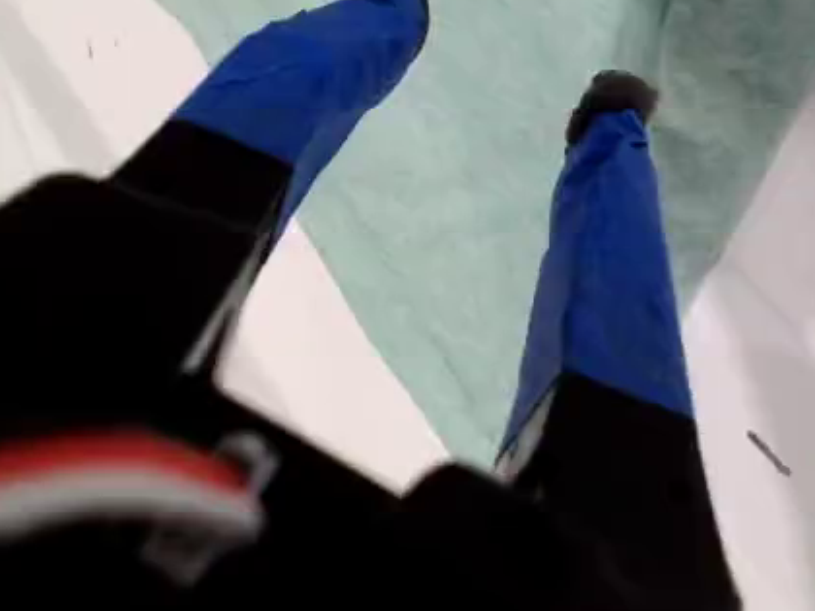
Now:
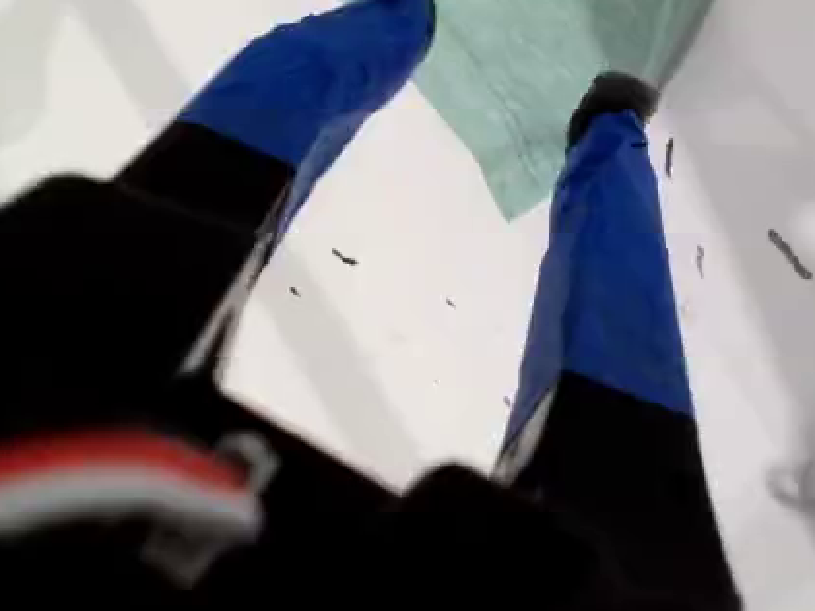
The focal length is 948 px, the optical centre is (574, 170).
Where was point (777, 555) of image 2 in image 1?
out of view
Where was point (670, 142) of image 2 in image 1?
hidden
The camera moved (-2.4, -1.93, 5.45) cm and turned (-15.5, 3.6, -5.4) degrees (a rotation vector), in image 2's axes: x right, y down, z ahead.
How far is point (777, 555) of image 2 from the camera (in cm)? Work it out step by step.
Match in image 1: out of view, so can't triangulate
Depth by eye ≈ 28.6 cm
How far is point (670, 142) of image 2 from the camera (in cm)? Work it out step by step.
Match in image 1: hidden, so can't triangulate
Depth by eye ≈ 24.4 cm
